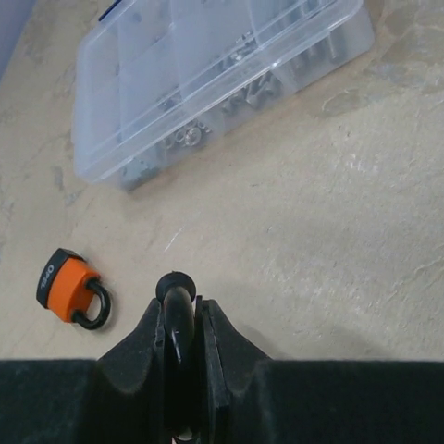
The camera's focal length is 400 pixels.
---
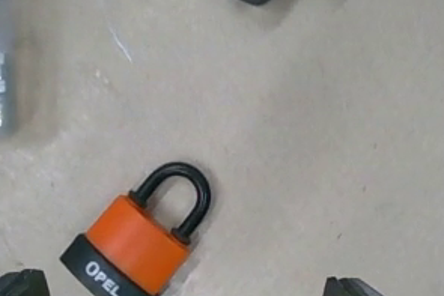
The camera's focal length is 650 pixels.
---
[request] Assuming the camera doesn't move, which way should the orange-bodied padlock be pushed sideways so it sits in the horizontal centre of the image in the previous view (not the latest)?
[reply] right
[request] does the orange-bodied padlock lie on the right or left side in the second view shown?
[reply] left
